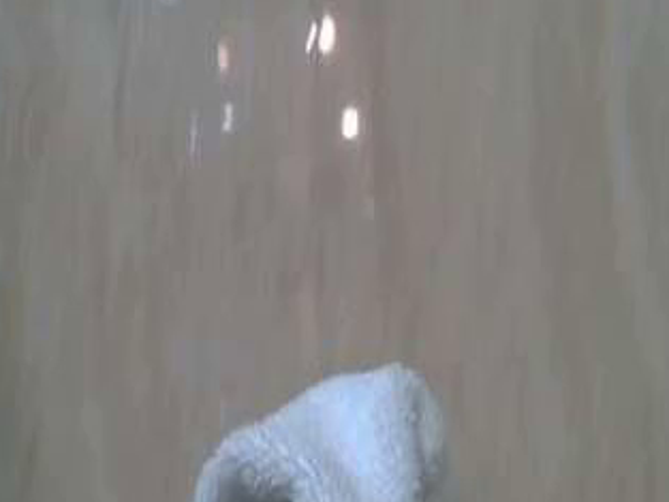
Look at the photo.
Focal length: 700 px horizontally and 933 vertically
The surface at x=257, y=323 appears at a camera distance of 0.30 meters.
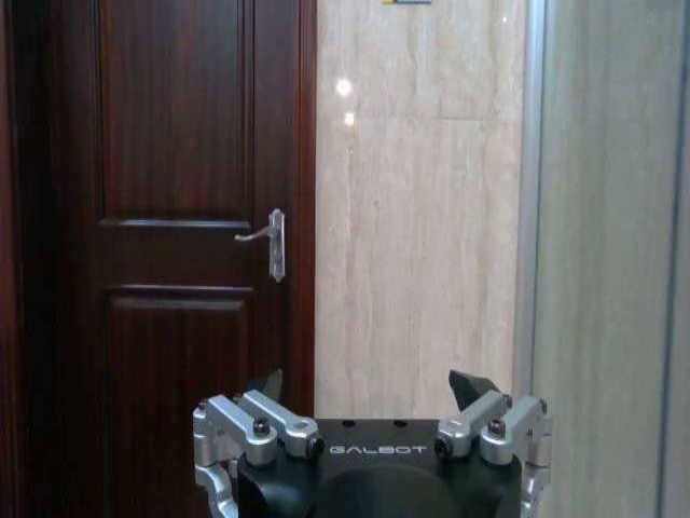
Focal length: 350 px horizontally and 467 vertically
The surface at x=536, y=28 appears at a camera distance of 0.81 meters.
